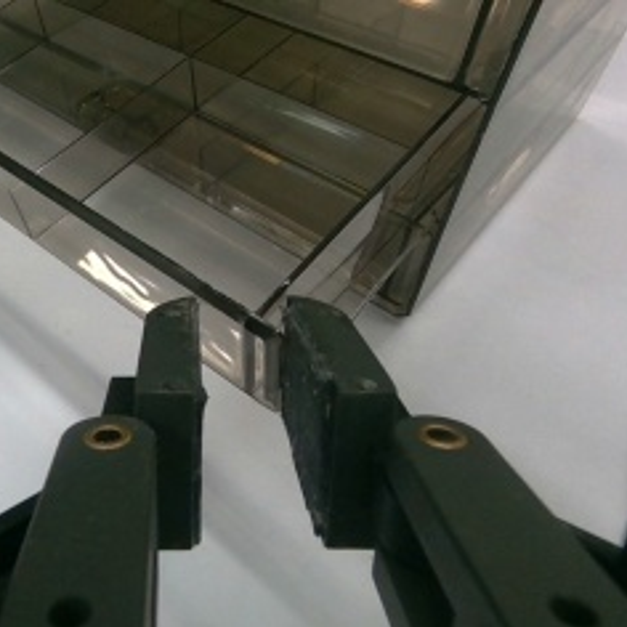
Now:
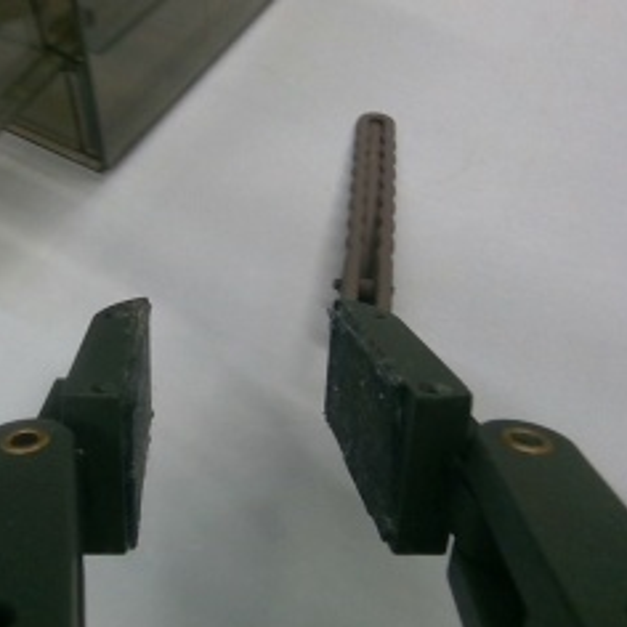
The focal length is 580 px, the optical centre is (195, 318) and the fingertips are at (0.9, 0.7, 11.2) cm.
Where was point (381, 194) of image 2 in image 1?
out of view
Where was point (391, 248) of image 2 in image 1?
out of view
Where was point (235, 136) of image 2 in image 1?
[525, 294]
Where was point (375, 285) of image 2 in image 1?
out of view
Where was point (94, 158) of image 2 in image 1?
[393, 302]
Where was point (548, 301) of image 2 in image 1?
out of view
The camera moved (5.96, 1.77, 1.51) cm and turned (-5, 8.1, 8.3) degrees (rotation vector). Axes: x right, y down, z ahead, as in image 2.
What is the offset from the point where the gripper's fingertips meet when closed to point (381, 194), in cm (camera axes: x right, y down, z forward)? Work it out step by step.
Match in image 1: out of view, so can't triangulate
Depth by eye ≈ 14.6 cm
Right of the camera = (x - centre x) × depth / focal length = (381 - 195) × 14.6 / 580 = 4.7 cm
Down from the camera = (y - centre y) × depth / focal length = (194 - 318) × 14.6 / 580 = -3.1 cm
From the fingertips = (right, down, depth) - fingertips = (4.7, -3.1, 14.6) - (0.9, 0.7, 11.2) = (3.8, -3.8, 3.4) cm
Is that point where the fingertips would close? no
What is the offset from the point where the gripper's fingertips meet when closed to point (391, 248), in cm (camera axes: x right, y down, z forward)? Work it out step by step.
Match in image 1: out of view, so can't triangulate
Depth by eye ≈ 13.5 cm
Right of the camera = (x - centre x) × depth / focal length = (391 - 195) × 13.5 / 580 = 4.6 cm
Down from the camera = (y - centre y) × depth / focal length = (248 - 318) × 13.5 / 580 = -1.6 cm
From the fingertips = (right, down, depth) - fingertips = (4.6, -1.6, 13.5) - (0.9, 0.7, 11.2) = (3.7, -2.3, 2.3) cm
Is that point where the fingertips would close? no
